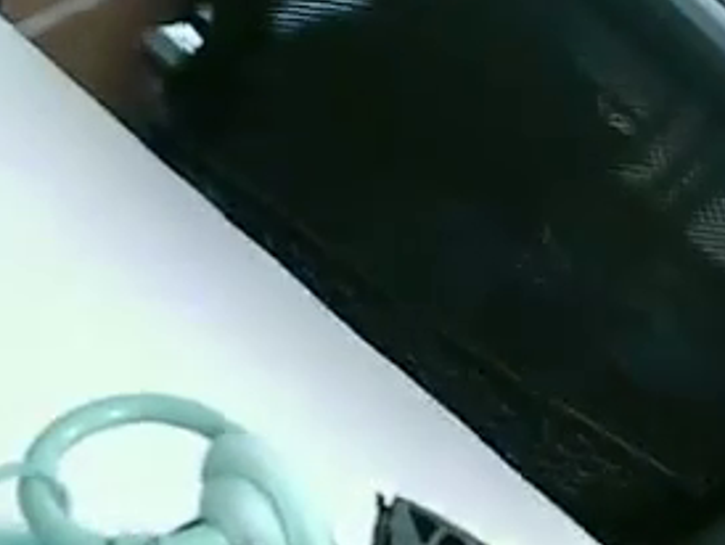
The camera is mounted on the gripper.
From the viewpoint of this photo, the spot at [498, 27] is 55.2cm away.
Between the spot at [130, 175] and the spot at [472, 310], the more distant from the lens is the spot at [472, 310].
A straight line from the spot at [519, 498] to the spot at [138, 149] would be 21.6cm long.
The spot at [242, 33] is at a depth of 69.2cm.
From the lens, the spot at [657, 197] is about 54.8cm away.
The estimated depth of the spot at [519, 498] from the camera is 48.6cm.
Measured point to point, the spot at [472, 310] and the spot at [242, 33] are 20.6cm apart.
